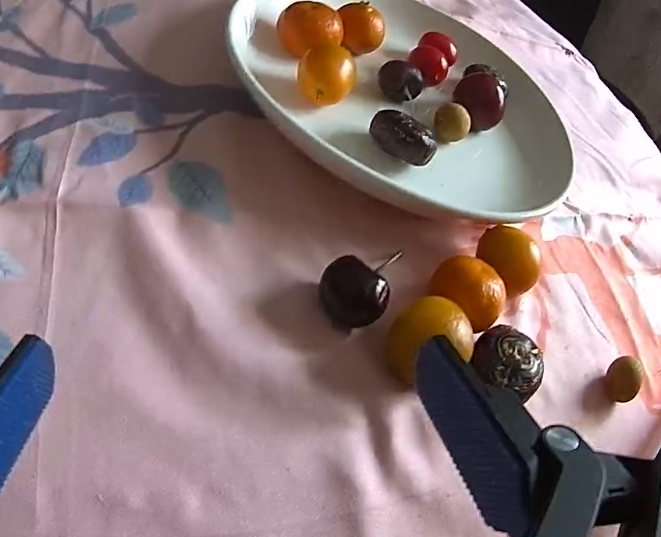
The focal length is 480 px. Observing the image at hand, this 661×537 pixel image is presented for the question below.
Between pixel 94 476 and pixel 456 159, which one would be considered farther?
pixel 456 159

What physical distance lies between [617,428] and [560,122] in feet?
0.73

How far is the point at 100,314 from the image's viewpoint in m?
0.17

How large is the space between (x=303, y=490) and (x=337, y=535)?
0.02 m

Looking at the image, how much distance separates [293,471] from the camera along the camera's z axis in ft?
0.55

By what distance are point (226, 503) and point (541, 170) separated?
0.28 m

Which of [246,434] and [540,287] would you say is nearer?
[246,434]

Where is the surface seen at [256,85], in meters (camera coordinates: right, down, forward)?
(-0.036, -0.093, 0.229)

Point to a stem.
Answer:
(389, 262)

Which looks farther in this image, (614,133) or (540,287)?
(614,133)

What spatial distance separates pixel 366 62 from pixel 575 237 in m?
0.20

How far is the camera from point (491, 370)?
0.20 m

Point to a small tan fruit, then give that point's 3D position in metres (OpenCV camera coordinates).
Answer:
[625, 378], at (0.169, 0.066, 0.230)

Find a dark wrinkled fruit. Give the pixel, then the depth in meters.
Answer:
(506, 361), 0.205 meters

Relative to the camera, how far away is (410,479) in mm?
181

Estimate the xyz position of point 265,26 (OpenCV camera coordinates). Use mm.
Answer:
(-40, -166, 298)

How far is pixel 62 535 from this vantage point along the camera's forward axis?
0.409 feet

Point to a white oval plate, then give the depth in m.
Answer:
(505, 186), 0.301 m

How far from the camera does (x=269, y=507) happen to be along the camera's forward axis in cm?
15.8

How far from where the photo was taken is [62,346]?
160 millimetres

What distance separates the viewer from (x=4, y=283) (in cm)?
16.3
